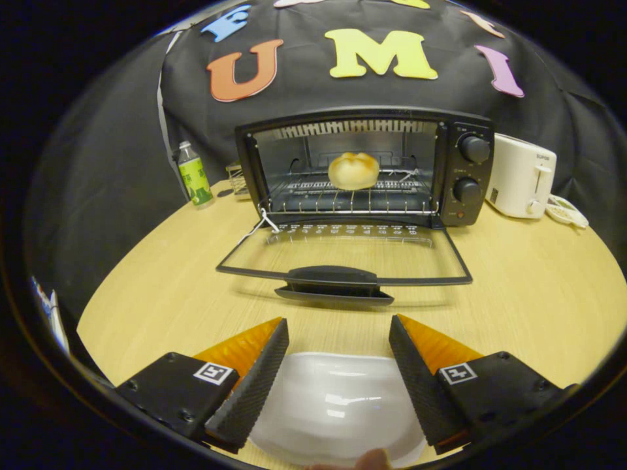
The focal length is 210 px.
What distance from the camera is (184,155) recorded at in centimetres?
40.0

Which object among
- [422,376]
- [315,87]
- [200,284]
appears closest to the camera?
[422,376]

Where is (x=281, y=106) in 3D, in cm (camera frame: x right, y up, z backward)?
(-11.9, 47.1, -54.8)

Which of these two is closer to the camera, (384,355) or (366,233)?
(384,355)

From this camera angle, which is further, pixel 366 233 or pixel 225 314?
pixel 366 233

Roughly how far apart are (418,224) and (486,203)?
0.225 metres

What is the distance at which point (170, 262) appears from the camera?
309 millimetres

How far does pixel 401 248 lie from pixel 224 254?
258 mm

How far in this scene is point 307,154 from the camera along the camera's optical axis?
1.540ft

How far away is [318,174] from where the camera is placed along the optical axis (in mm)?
422

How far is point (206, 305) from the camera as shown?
221 mm

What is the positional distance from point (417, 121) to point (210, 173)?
769mm

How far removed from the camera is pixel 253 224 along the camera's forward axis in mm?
370

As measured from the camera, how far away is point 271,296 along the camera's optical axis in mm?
224

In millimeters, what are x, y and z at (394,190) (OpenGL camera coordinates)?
(133, 85, -324)

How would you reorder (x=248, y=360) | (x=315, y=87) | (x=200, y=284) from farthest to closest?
(x=315, y=87)
(x=200, y=284)
(x=248, y=360)

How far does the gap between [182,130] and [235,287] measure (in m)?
0.811

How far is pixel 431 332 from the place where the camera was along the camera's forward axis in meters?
0.101

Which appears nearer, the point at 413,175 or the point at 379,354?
the point at 379,354

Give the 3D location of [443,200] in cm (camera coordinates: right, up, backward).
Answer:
(16.7, 5.3, -23.3)

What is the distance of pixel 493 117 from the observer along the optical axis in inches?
15.47

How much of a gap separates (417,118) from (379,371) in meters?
0.290

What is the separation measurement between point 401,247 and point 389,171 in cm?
21.1
